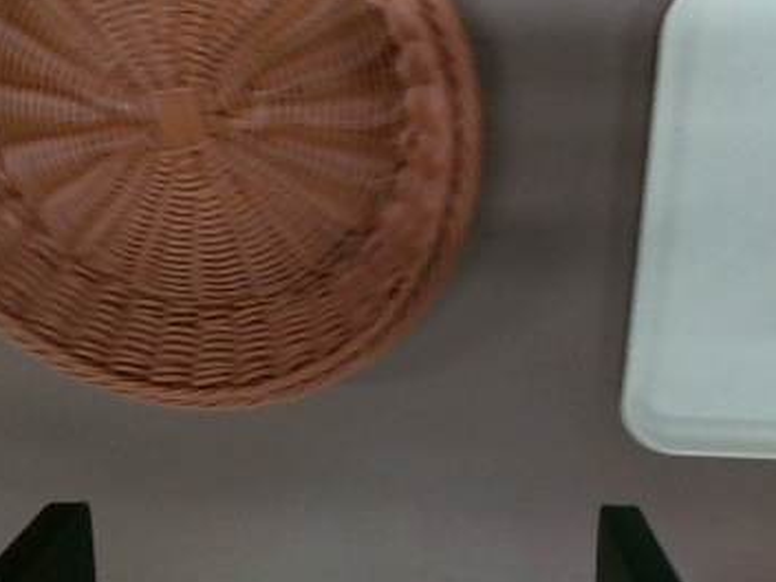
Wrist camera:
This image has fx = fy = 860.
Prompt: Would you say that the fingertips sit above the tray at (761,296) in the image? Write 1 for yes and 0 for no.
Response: 0.

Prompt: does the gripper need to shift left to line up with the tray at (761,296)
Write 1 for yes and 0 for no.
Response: 0

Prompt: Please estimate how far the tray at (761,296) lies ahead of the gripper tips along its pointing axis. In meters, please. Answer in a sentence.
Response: Measured along the approach axis, the fingertips are short of the tray at (761,296) by 0.286m.

